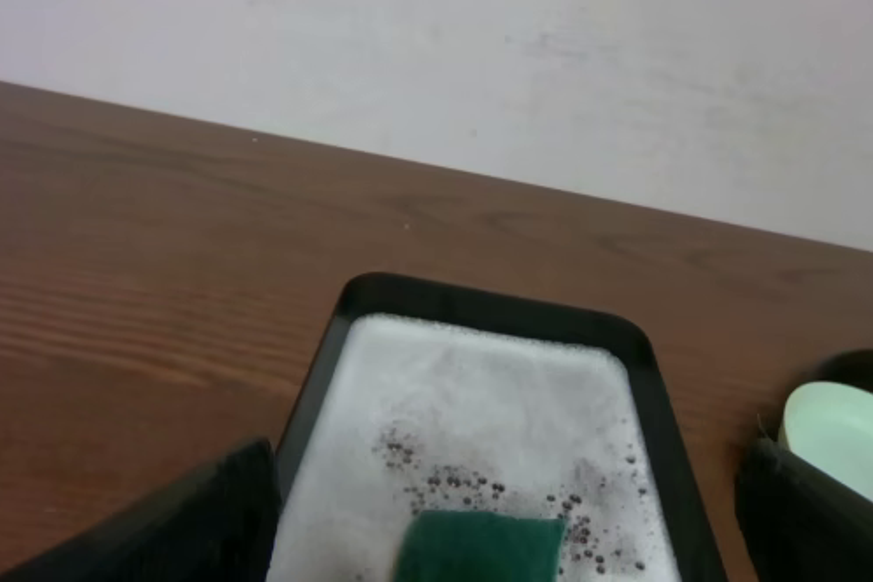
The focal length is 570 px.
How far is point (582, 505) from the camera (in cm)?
27.7
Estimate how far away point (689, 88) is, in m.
0.56
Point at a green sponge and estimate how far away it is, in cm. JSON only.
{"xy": [484, 544], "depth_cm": 22.8}
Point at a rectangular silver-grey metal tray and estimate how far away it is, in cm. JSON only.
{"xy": [470, 298], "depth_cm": 34.8}
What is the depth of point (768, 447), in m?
0.09
